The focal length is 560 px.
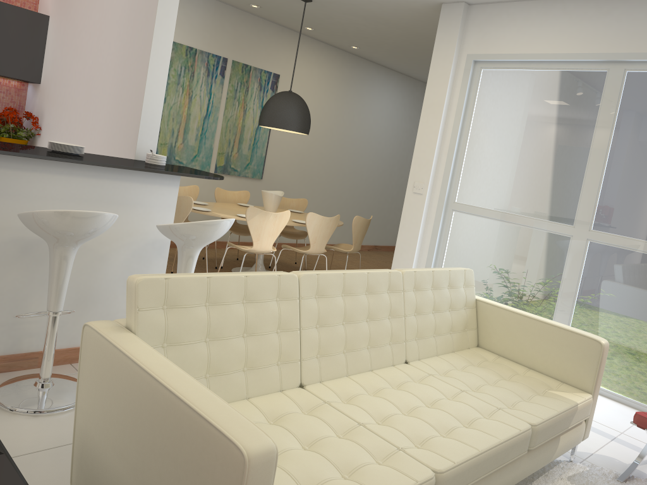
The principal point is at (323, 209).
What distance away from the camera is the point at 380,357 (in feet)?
9.41

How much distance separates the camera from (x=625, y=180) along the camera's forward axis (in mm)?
4442

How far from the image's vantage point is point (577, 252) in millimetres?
4650

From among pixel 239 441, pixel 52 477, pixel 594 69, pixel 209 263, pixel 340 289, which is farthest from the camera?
pixel 209 263

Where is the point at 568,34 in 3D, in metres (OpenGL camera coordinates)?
(2.09, 1.49, -4.77)

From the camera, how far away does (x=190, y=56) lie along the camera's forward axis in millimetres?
6889

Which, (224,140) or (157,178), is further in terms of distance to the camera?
(224,140)

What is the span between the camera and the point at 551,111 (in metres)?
4.89

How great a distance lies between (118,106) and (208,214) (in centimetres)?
164

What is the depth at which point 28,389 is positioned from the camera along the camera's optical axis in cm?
281

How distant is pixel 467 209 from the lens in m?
5.39

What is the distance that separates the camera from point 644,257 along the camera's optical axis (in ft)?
14.2

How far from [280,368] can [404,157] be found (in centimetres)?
827

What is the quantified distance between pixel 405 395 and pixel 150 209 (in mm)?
1921

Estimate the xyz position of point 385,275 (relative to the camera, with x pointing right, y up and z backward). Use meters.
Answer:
(0.33, -0.35, -2.96)

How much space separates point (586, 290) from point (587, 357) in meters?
1.63

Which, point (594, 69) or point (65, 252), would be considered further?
point (594, 69)

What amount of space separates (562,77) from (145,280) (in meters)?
4.18

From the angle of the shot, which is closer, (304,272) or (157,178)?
(304,272)

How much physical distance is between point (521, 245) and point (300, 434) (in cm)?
352

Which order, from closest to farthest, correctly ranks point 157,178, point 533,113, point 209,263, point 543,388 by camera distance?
point 543,388 → point 157,178 → point 533,113 → point 209,263

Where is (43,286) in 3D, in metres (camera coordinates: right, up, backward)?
(-1.56, -0.43, -3.13)

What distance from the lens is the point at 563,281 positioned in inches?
186
